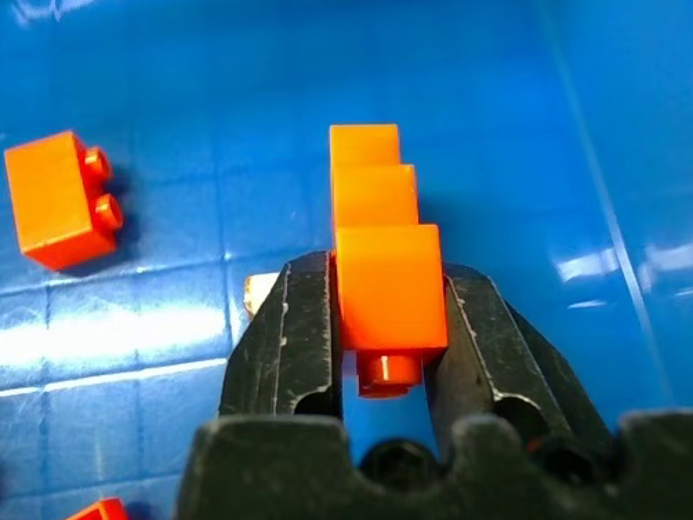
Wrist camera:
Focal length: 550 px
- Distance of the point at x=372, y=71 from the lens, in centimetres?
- ~16.9 centimetres.
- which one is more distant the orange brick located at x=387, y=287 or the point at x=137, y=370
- The point at x=137, y=370.
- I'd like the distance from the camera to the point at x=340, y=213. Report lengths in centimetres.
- ~10.6 centimetres.
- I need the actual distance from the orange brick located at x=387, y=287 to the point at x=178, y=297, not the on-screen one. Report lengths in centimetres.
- ~7.6 centimetres.
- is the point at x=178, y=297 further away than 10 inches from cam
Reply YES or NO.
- NO.
